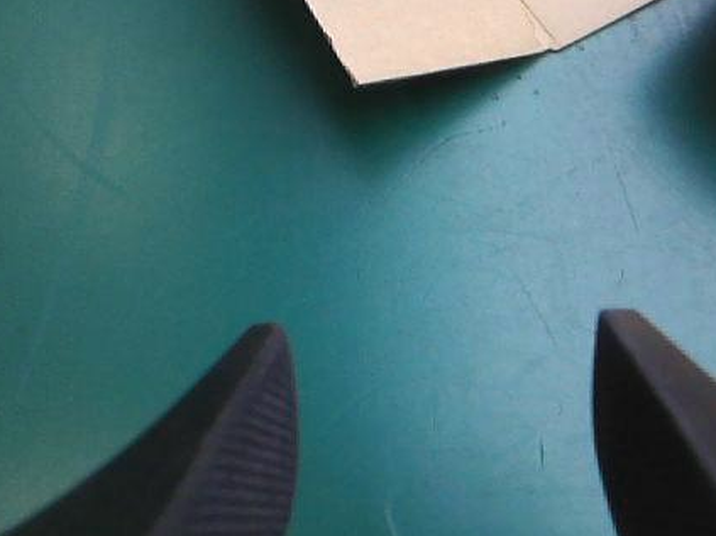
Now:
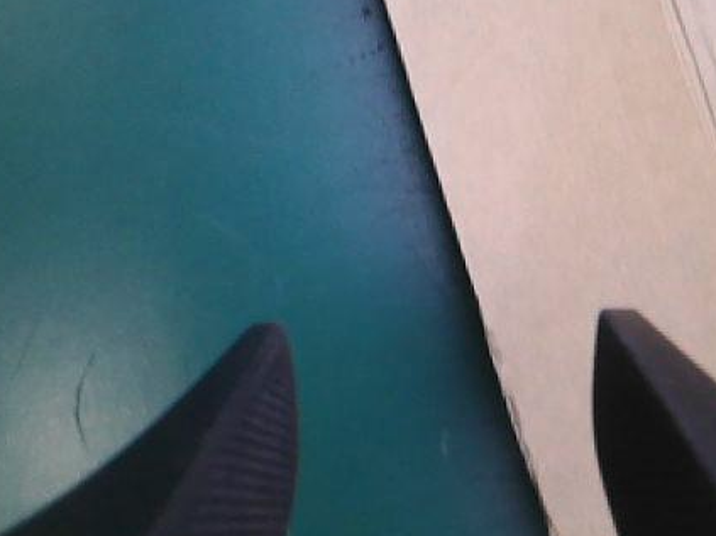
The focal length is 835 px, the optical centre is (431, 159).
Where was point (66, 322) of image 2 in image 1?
[215, 318]
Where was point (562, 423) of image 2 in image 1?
hidden
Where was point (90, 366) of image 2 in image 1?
hidden
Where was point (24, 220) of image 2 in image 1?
[194, 232]
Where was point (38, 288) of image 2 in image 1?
[196, 288]
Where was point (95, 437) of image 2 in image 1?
hidden
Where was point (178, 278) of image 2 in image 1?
[314, 290]
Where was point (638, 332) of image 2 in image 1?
on the gripper
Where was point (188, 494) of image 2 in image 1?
on the gripper
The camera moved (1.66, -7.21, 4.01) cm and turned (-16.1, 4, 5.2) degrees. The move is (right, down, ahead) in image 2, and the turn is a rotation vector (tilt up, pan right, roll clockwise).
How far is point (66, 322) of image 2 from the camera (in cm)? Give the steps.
In image 1: (215, 318)
Lens distortion: small
Without the rotation = (215, 318) rotated by (16.1, -4, -5.2) degrees = (160, 104)
Shift in y = 104 − 322 = -218 px
Pixels from centre = 104 − 159 = -55 px
Depth = (focal length × move down − pixels from centre × move ahead) ÷ shift = (835 × (-7.21) − (-55) × 4.01) ÷ (-218) = (-6020.35 − (-220.55)) ÷ (-218) = -5799.8 ÷ (-218) = 26.6 cm
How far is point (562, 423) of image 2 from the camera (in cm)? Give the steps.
In image 1: hidden, so can't triangulate
Depth by eye ≈ 26.4 cm
